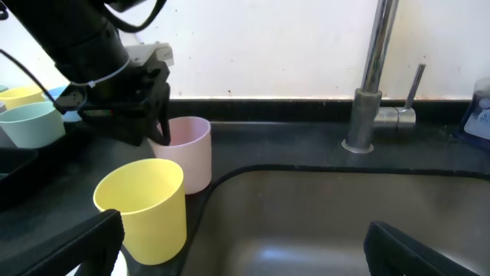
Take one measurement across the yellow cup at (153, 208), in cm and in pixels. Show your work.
True size ~ 9.9 cm
Endpoints: (123, 166), (181, 247)
Apparent size = sqrt((181 - 123)**2 + (247 - 166)**2) = 100 px
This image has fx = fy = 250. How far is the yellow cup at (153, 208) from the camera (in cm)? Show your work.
Distance = focal length * true size / apparent size = 250 * 9.9 / 100 = 24.8 cm
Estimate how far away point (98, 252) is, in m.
0.081
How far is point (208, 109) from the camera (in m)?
0.495
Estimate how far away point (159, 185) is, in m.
0.262
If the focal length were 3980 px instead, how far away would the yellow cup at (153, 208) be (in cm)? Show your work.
Distance = focal length * true size / apparent size = 3980 * 9.9 / 100 = 394.0 cm
